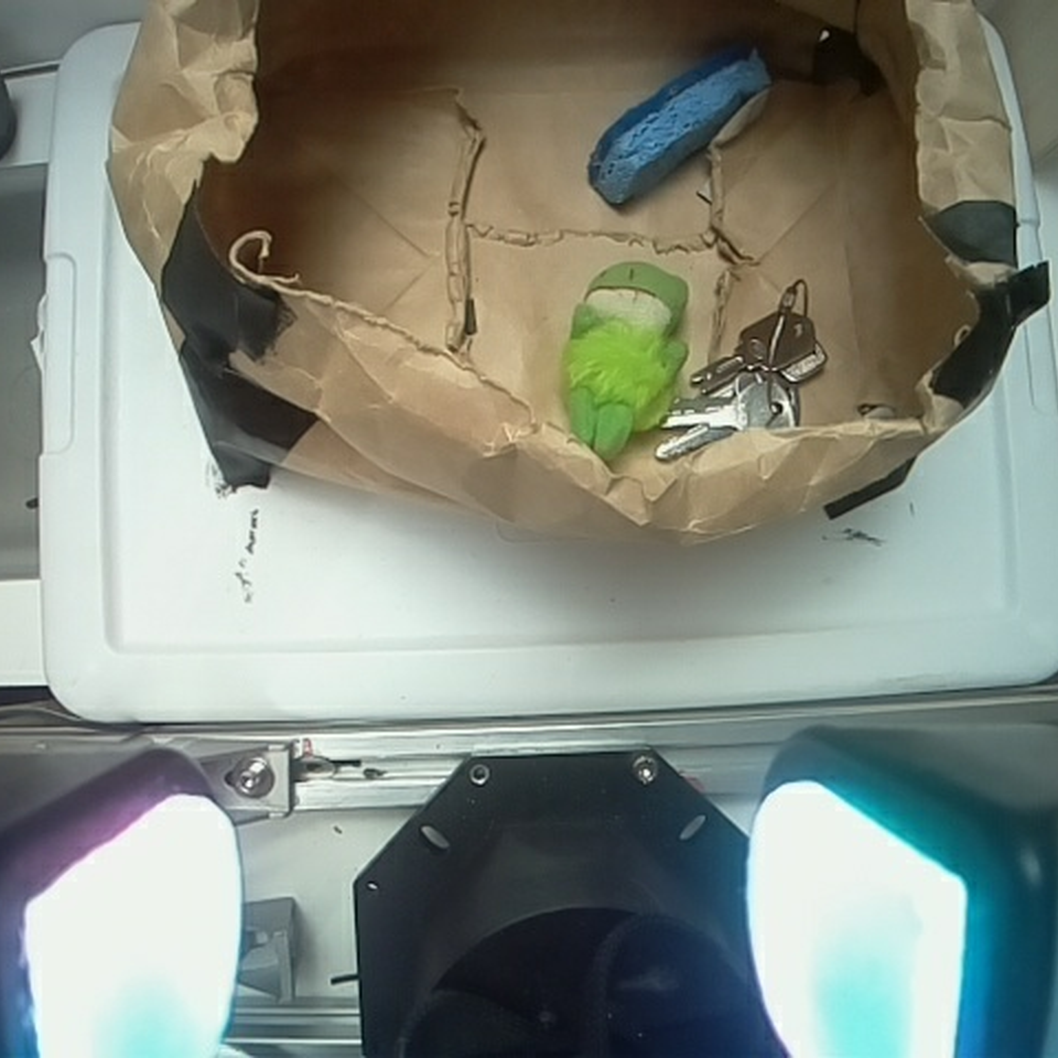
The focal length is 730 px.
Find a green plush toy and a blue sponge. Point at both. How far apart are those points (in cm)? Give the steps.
Green plush toy: at (618, 364), depth ~ 25.7 cm
Blue sponge: at (677, 122), depth ~ 26.4 cm
Offset in the image plane ~ 9.7 cm
Depth offset = 26.4 - 25.7 = 0.7 cm
Distance = sqrt(offset in the image plane**2 + depth offset**2) = sqrt(9.7**2 + 0.7**2) = 9.7 cm
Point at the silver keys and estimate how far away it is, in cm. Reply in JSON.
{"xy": [748, 380], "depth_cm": 28.1}
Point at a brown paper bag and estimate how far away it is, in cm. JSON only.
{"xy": [457, 452], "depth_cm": 16.9}
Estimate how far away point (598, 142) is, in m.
0.270
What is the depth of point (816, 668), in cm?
27.5
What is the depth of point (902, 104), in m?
0.239
